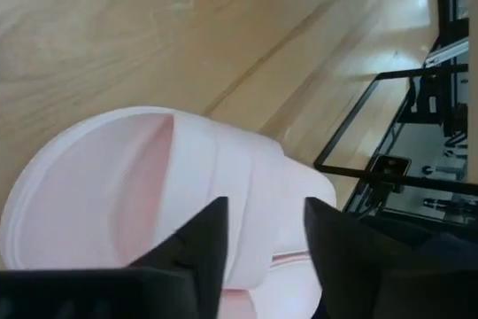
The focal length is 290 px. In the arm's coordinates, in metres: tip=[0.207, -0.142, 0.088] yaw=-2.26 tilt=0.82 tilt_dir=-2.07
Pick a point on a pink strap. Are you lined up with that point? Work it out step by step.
Pink strap: at (242, 178)
Spot straight below the gripper: (194, 186)
Offset right in the picture ≈ 0.027 m
Offset up in the picture ≈ 0.000 m
Picture right, in the arm's axes = (cos(yaw), sin(yaw)) = (cos(-2.26), sin(-2.26)) = (-0.636, -0.772)
Picture up, in the arm's axes = (-sin(yaw), cos(yaw)) = (0.772, -0.636)
Move = offset right · picture right + offset up · picture up = 0.027 · (-0.636, -0.772) + 0.000 · (0.772, -0.636) = (-0.017, -0.021) m
Target = tip + move = (0.207, -0.142) + (-0.017, -0.021) = (0.190, -0.163) m
Length of the move = √((-0.017)² + (-0.021)²) = 0.027 m
Lined up (within 0.02 m)? 0.027 ≥ 0.02, so no
